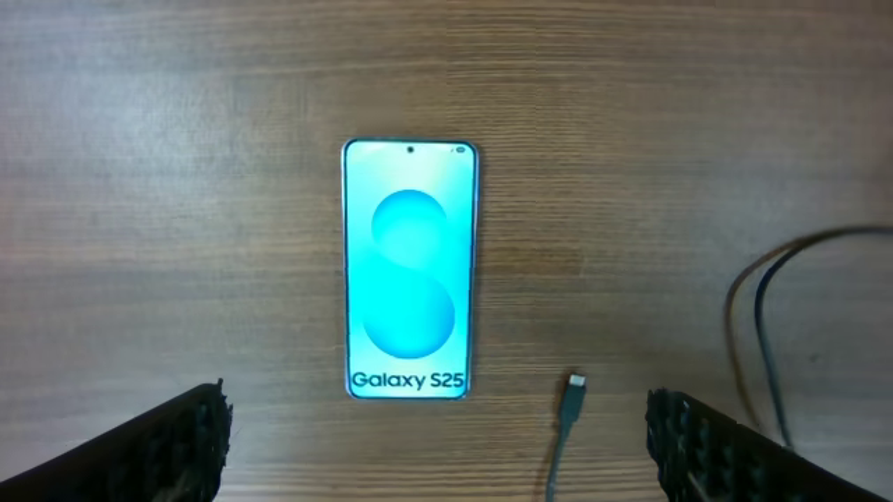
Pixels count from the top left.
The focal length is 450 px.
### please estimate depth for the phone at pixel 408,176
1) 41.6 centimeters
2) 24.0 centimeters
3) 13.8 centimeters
2) 24.0 centimeters

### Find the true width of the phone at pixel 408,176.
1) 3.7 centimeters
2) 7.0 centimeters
2) 7.0 centimeters

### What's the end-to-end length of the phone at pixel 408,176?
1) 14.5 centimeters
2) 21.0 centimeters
1) 14.5 centimeters

